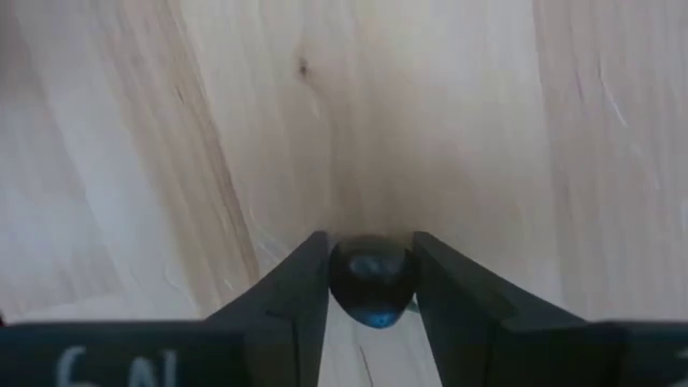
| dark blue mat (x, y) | not in frame |
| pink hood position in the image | pink hood not found |
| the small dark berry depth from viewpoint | 4 inches |
